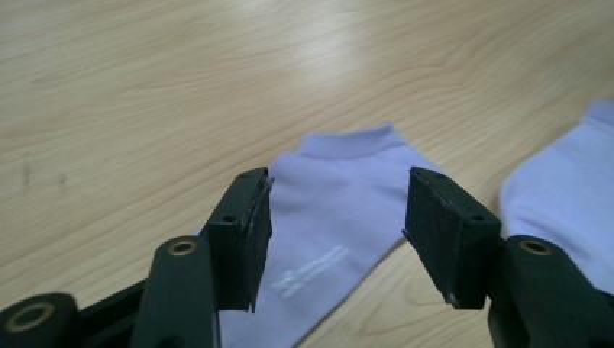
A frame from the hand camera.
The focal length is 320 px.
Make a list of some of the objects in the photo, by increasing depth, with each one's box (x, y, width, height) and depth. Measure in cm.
lavender sock: [220, 123, 217, 225]; 18.1 cm
lavender sock: [500, 102, 114, 192]; 18.5 cm

